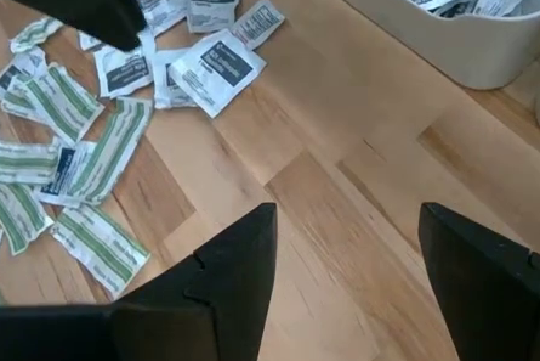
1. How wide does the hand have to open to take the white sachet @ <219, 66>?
5.5 centimeters
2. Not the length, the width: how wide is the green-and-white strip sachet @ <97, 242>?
3.4 centimeters
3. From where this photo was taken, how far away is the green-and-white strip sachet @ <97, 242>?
26.9 centimeters
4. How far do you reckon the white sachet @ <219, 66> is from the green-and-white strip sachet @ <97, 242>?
14.9 centimeters
